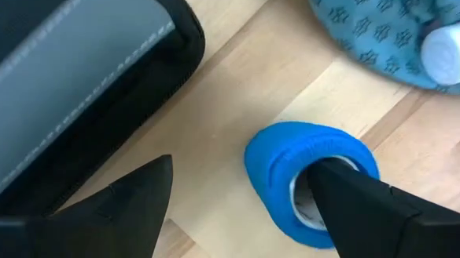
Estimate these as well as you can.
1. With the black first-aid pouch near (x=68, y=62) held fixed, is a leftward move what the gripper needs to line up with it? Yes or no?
Yes.
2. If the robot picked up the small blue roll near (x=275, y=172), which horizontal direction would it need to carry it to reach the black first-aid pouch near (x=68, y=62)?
Left.
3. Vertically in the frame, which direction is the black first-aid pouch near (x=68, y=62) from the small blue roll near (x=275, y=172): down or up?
Up.
